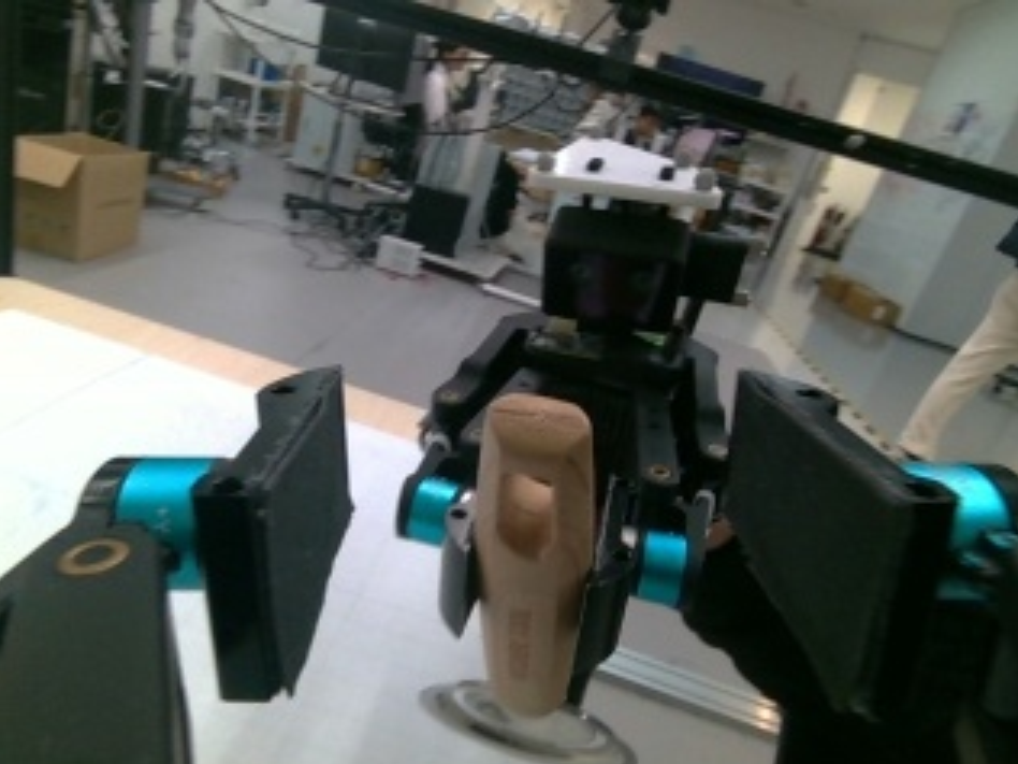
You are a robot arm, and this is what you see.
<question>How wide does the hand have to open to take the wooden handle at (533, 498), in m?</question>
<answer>Approximately 0.021 meters.</answer>
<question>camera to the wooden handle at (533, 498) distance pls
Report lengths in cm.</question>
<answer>Close to 11.8 centimeters.</answer>
